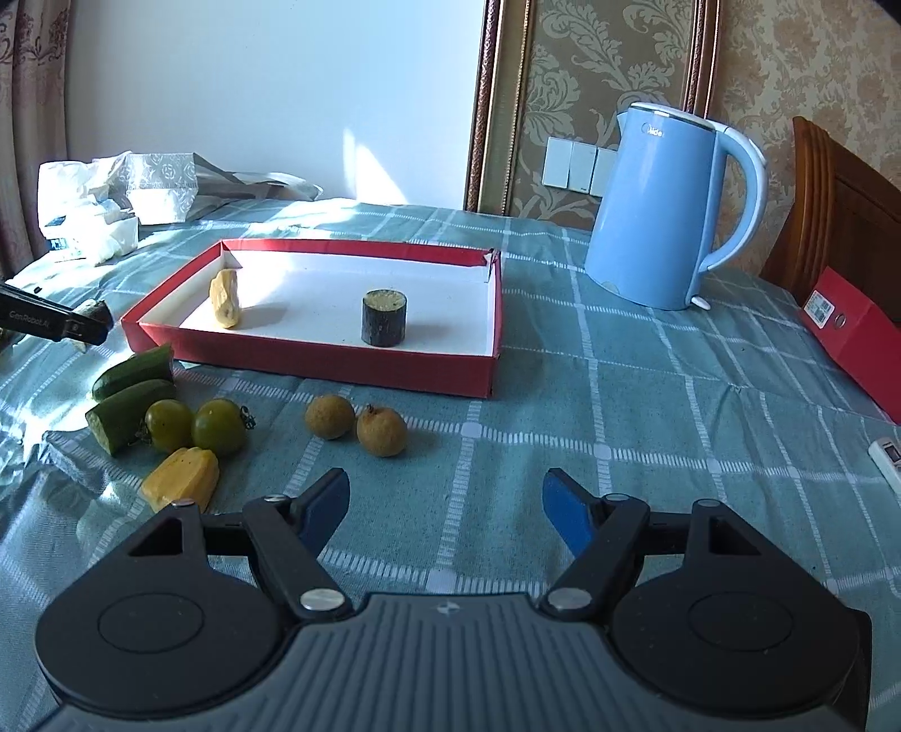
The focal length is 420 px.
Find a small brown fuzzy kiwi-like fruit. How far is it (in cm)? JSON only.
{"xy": [380, 428], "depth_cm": 23.4}
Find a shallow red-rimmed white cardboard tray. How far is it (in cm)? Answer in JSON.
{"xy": [302, 290], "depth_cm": 39.1}
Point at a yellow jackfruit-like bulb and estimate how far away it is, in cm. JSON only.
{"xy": [189, 473], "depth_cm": 18.9}
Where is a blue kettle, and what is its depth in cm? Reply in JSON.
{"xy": [652, 237], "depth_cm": 41.4}
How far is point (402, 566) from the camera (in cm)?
19.0
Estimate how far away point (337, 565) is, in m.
0.19
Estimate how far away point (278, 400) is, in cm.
27.3
